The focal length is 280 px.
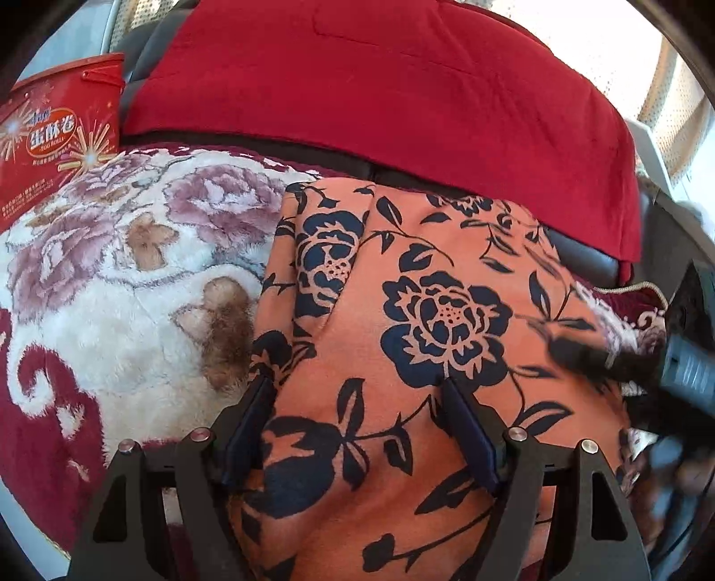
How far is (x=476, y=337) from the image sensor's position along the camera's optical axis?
0.403ft

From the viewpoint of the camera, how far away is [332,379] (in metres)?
0.10

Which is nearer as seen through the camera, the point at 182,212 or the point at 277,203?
the point at 182,212

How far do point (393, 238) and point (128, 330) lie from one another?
0.16 meters

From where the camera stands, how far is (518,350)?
0.397ft

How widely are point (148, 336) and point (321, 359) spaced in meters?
0.10

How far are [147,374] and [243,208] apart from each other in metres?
0.16

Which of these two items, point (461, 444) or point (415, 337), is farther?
point (415, 337)

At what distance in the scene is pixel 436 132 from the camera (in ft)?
1.21

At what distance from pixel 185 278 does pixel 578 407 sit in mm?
239

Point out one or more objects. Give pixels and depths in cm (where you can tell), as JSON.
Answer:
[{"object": "floral plush blanket", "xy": [112, 291]}, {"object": "red snack box", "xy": [49, 134]}, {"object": "red cushion", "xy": [380, 90], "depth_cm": 34.5}]

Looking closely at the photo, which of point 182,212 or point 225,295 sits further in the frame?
point 182,212

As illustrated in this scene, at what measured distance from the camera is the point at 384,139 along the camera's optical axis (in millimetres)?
369

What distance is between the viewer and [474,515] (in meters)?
0.07

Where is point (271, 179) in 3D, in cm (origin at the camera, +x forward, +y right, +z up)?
(26.6, -9.1, 13.7)

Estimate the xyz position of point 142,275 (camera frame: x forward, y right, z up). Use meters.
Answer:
(0.135, -0.135, 0.019)

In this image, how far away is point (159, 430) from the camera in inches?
3.73

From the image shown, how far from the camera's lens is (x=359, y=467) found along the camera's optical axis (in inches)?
3.15
